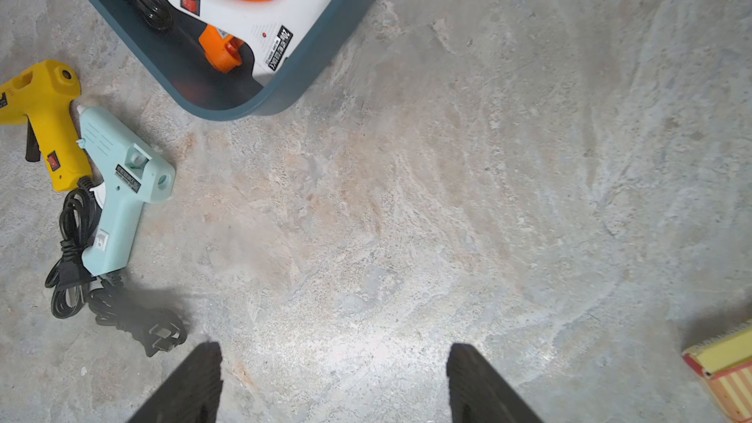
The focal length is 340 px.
From where this photo was taken, how far away is the yellow glue gun near (30, 101)?
A: 31.9 cm
B: 17.1 cm
-> A
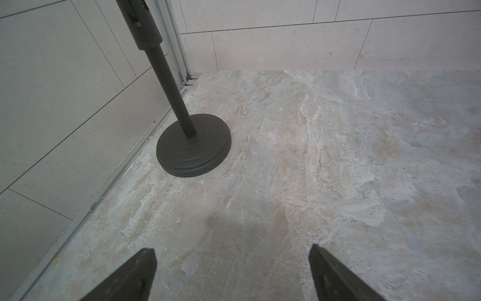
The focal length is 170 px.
From where this photo was taken, how far away is the black round-based stand near (194, 142)?
A: 40.6 cm
B: 122.9 cm
C: 23.3 cm
D: 70.6 cm
-> C
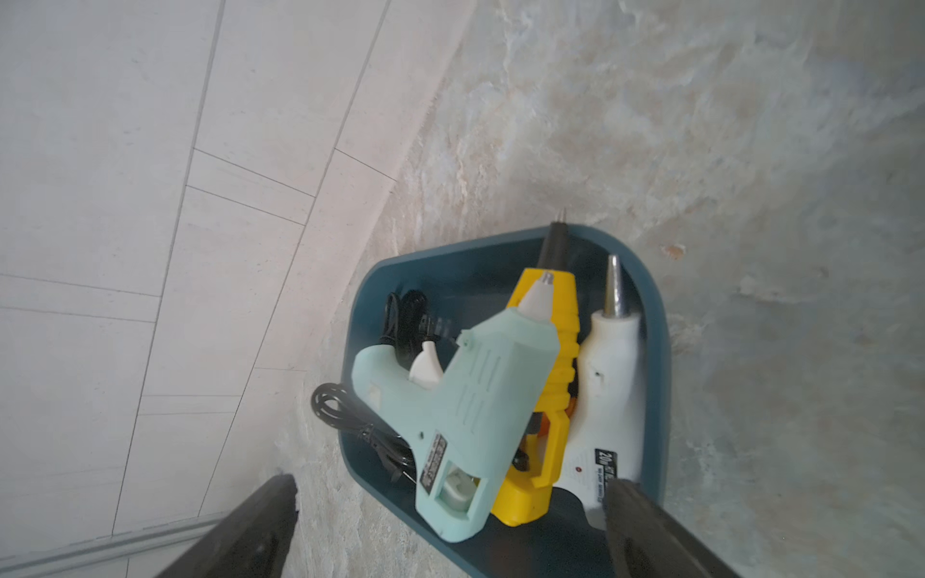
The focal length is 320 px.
From where this photo was taken, how far away is the mint-green hot melt glue gun near (460, 412)?
A: 53.3 cm
B: 106.3 cm
C: 13.4 cm
D: 26.7 cm
-> C
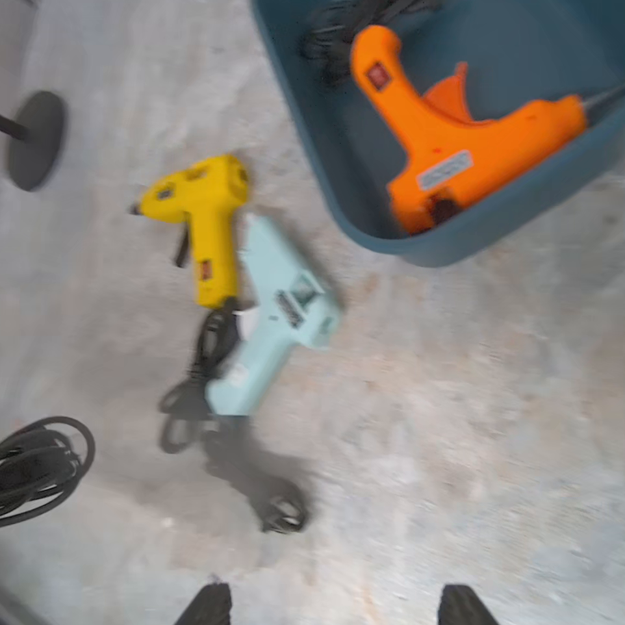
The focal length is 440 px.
From where this photo was taken, how far away is the dark teal plastic storage box near (562, 17)?
A: 7.5 cm
B: 24.8 cm
C: 11.2 cm
D: 16.7 cm
-> B
